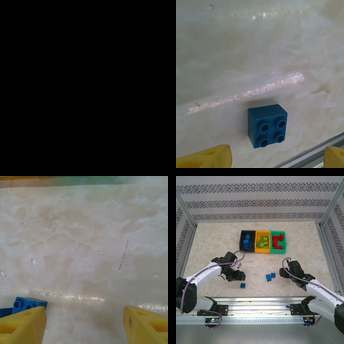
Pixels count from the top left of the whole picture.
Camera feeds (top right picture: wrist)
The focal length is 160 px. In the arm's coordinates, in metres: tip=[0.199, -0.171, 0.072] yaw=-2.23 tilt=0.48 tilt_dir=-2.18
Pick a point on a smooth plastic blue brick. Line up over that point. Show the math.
Smooth plastic blue brick: at (267, 126)
Spot straight below the gripper: (251, 116)
Error right in the image: about 0.011 m
Error up in the image: about -0.009 m
Image right, in the arm's axes = (cos(yaw), sin(yaw)) = (cos(-2.23), sin(-2.23)) = (-0.612, -0.790)
Image up, in the arm's axes = (-sin(yaw), cos(yaw)) = (0.790, -0.612)
Move = error right * image right + error up * image up = 0.011 * (-0.612, -0.790) + (-0.009) * (0.790, -0.612) = (-0.014, -0.003) m
New position = tip + move = (0.199, -0.171) + (-0.014, -0.003) = (0.185, -0.174) m
Length of the move = sqrt((-0.014)^2 + (-0.003)^2) = 0.014 m
Lined up before the move (within 0.02 m)? 0.014 < 0.02, so yes
